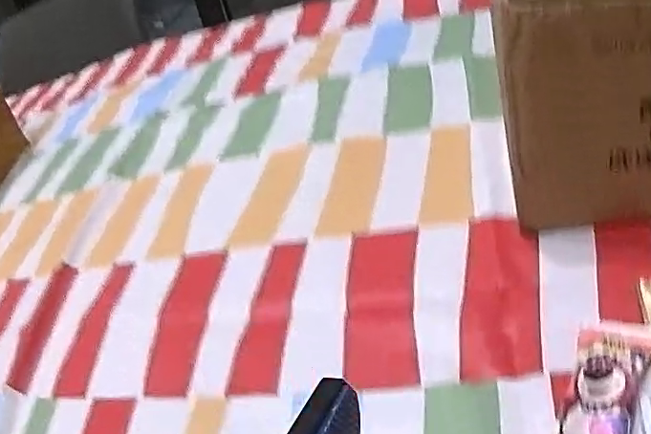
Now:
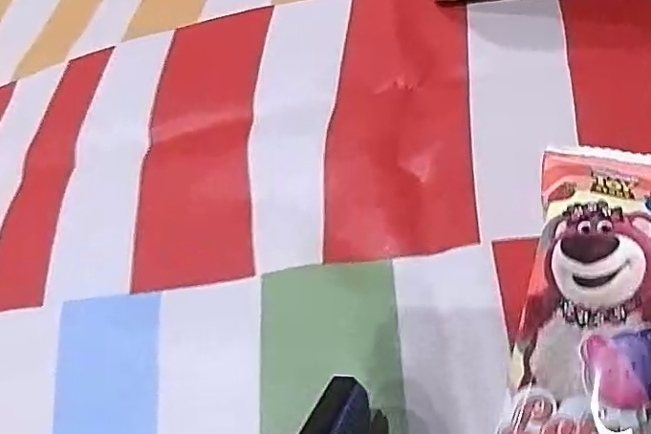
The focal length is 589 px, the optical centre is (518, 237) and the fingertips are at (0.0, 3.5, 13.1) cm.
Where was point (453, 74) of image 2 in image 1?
[530, 281]
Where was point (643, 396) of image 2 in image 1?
out of view
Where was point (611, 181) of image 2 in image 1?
[614, 341]
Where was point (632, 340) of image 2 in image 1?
[614, 419]
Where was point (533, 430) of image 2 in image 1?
out of view
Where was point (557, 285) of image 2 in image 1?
[579, 391]
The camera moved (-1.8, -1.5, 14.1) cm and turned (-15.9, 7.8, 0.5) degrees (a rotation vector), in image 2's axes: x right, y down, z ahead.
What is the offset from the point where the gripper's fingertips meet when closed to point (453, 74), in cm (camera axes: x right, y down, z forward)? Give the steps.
Match in image 1: (530, 281)
Lens distortion: too large to triangulate
Depth by eye: about 18.3 cm
Right of the camera: about -2.1 cm
Down from the camera: about -5.2 cm
Offset = (right, down, depth) - fingertips = (-2.1, -5.2, 18.3) - (0.0, 3.5, 13.1) = (-2.1, -8.7, 5.2) cm
Between the fingers? no
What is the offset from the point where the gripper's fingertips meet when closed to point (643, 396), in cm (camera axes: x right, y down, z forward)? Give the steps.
Match in image 1: out of view, so can't triangulate
Depth by eye: about 12.3 cm
Right of the camera: about 2.7 cm
Down from the camera: about 3.5 cm
Offset = (right, down, depth) - fingertips = (2.7, 3.5, 12.3) - (0.0, 3.5, 13.1) = (2.7, 0.0, -0.8) cm
Between the fingers? maybe
